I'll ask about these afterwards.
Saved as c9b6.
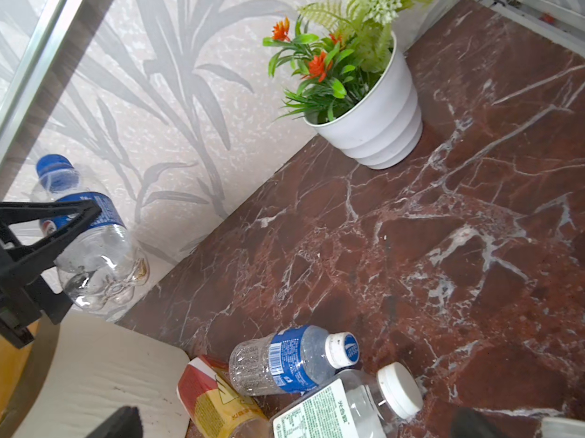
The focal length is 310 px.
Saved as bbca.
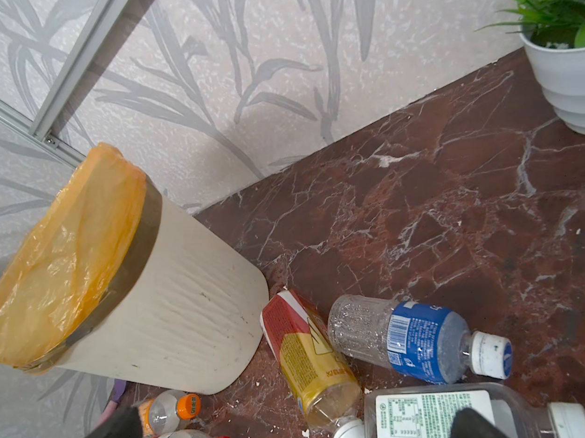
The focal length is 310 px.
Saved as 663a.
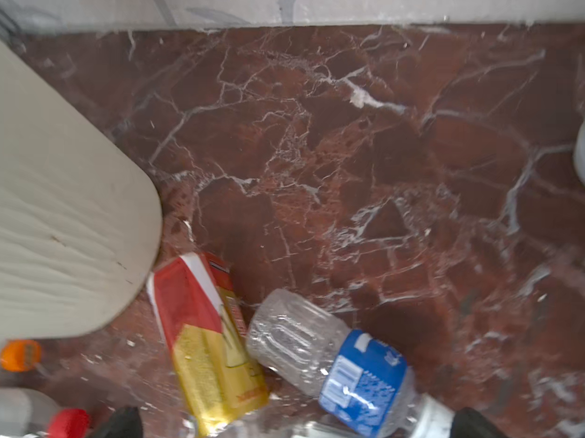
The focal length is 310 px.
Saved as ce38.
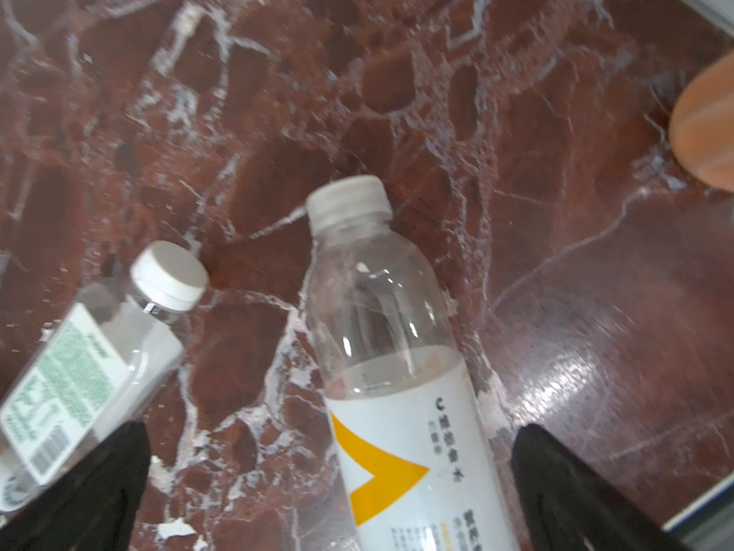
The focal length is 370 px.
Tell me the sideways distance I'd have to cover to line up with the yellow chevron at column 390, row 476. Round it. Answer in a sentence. Measured sideways from the fingers, the position of the yellow chevron at column 390, row 476 is 3 centimetres to the right.
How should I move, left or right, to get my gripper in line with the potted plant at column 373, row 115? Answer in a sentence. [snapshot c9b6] The lateral correction needed for the potted plant at column 373, row 115 is to the right.
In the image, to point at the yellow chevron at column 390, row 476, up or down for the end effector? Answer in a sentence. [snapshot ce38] To point right at the yellow chevron at column 390, row 476, the image-frame shift for the gripper is down.
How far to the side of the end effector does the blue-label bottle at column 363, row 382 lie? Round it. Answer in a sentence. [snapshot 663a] The horizontal offset in the image from the tool tip to the blue-label bottle at column 363, row 382 is 5 centimetres to the right.
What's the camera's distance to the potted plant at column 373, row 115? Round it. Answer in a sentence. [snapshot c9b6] The potted plant at column 373, row 115 lies at roughly 34 centimetres from the camera.
